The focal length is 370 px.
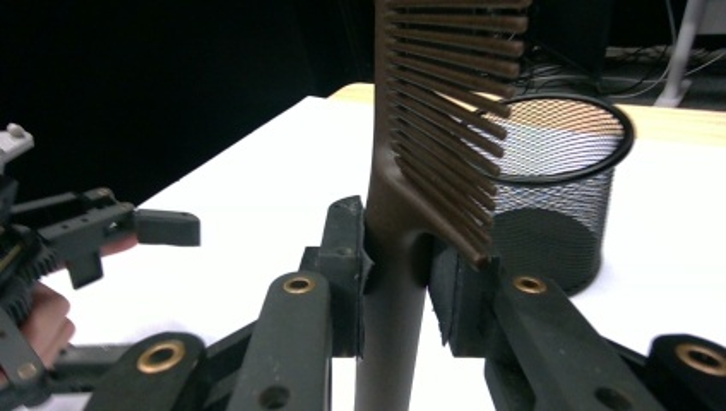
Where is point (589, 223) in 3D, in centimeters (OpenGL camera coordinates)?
(12.1, -1.0, -19.7)

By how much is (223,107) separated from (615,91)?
1.544 meters

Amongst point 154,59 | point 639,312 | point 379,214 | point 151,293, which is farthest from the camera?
point 154,59

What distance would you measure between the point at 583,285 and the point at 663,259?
0.054 m

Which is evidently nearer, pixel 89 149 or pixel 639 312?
pixel 639 312

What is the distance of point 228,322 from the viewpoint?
0.284 metres

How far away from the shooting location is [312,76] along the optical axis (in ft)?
4.879

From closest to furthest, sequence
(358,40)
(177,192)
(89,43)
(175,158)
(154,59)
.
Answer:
(177,192)
(89,43)
(154,59)
(175,158)
(358,40)

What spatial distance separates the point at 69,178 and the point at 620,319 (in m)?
1.173

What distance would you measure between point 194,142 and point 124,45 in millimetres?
313

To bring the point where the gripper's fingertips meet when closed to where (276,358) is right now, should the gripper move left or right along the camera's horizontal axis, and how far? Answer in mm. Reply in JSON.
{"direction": "left", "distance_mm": 21}

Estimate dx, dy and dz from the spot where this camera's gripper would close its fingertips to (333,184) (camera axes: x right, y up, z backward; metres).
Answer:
(-0.040, 0.028, -0.280)

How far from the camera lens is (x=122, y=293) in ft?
1.131

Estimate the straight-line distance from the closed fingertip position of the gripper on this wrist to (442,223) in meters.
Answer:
0.037

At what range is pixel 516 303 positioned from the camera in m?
0.066

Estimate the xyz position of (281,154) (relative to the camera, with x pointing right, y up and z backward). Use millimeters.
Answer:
(-103, 63, -474)

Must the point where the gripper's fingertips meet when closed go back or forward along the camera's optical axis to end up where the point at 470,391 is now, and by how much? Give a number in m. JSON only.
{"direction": "forward", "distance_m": 0.089}

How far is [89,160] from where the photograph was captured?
973 millimetres

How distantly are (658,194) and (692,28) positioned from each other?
1.377 metres

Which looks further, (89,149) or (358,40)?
(358,40)

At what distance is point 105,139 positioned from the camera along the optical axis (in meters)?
0.987

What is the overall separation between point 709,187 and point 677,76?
1415 millimetres

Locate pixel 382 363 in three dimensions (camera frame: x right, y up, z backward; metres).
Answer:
(0.006, -0.046, -0.108)

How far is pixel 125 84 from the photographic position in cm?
99.3

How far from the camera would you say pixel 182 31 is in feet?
3.524

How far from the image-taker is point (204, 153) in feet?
3.927

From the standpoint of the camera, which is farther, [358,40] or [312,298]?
[358,40]
